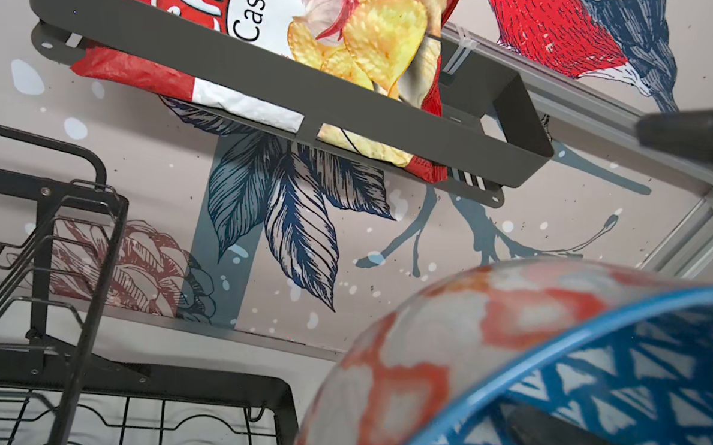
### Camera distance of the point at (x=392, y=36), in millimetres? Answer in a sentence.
The range from the camera to the point at (x=392, y=36) is 328 mm.

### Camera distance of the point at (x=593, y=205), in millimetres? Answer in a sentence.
The distance from the camera to the point at (x=593, y=205) is 614 mm.

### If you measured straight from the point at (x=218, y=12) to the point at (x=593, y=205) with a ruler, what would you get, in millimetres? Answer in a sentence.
The Euclidean distance from the point at (x=218, y=12) to the point at (x=593, y=205) measures 548 mm.

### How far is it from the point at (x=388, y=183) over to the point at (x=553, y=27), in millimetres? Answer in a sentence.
Taking depth into account, the point at (x=388, y=183) and the point at (x=553, y=27) are 230 mm apart.

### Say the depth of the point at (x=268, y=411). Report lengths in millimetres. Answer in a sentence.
The z-distance from the camera to the point at (x=268, y=411) is 442 mm.

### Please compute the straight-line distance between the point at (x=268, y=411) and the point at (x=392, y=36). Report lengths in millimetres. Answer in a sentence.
The point at (x=268, y=411) and the point at (x=392, y=36) sit about 376 mm from each other.

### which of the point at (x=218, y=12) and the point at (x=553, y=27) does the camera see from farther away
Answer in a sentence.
From the camera's viewpoint, the farther of the point at (x=218, y=12) and the point at (x=553, y=27) is the point at (x=553, y=27).

